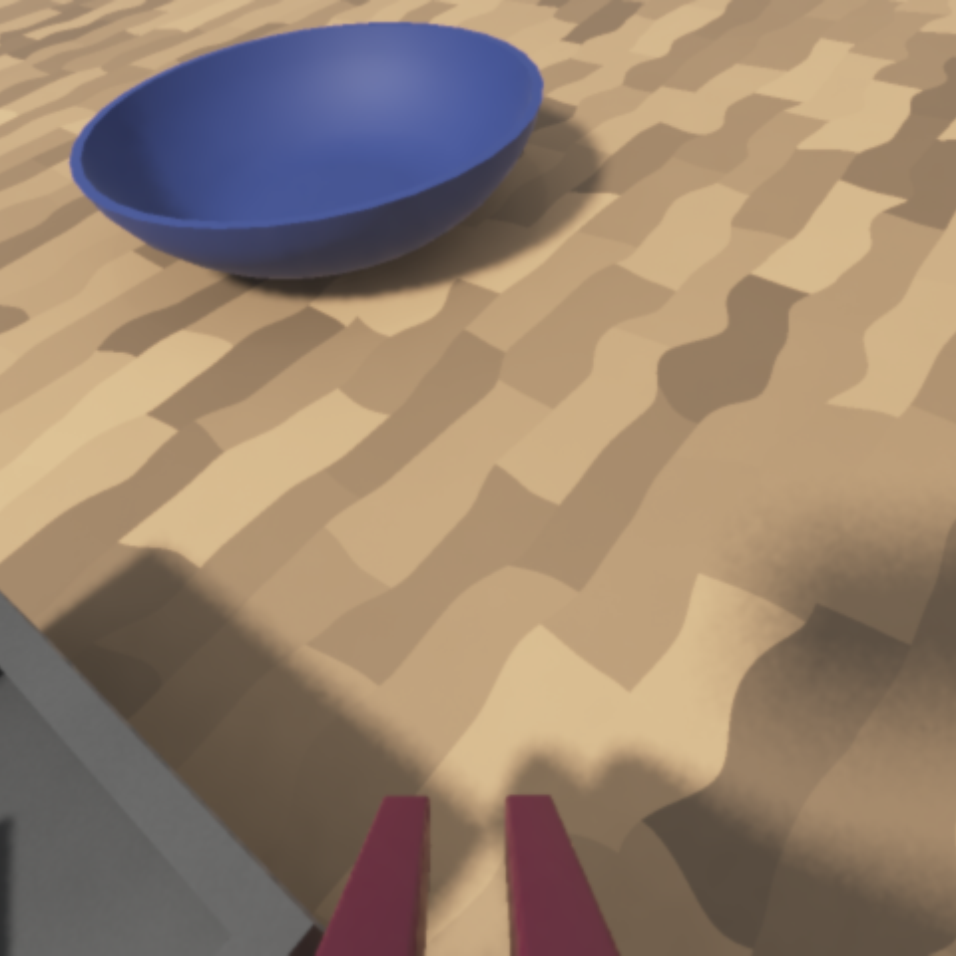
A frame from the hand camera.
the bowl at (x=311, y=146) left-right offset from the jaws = 5 centimeters to the left.
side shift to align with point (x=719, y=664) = 4 centimeters to the right.
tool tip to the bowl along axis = 20 centimeters.
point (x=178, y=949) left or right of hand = Left.
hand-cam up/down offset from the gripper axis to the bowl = 10 centimeters up.
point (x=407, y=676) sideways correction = 1 centimeter to the left.
